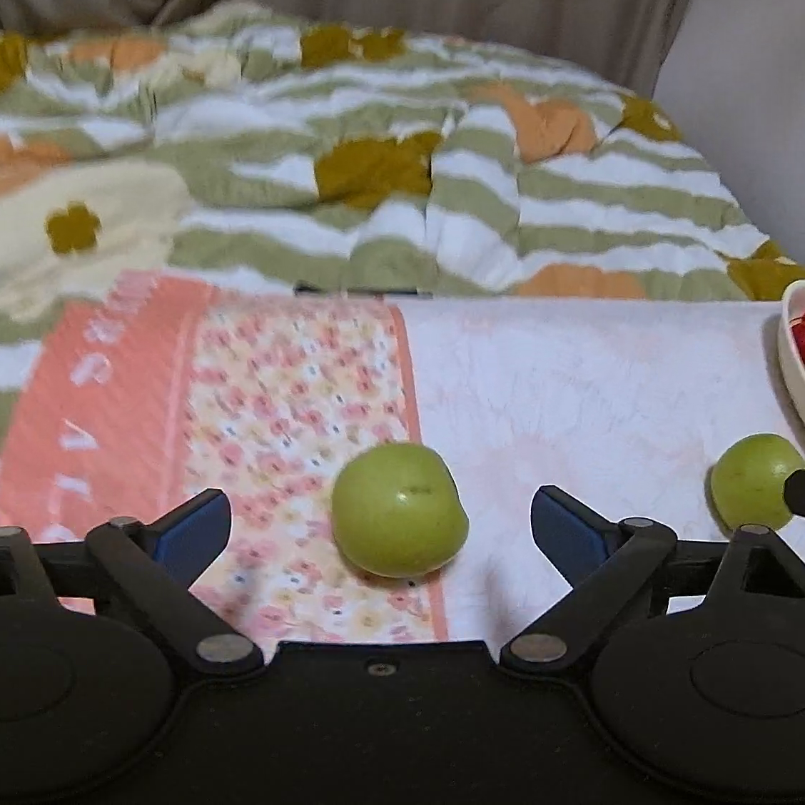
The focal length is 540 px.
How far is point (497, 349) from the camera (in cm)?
28.5
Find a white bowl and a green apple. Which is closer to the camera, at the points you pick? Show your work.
White bowl: pixel (802, 294), depth ≈ 33.0 cm
Green apple: pixel (397, 513), depth ≈ 18.1 cm
Compare the depths: 18.1 < 33.0
Closer: green apple
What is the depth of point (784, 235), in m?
0.833
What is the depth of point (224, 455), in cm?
22.9
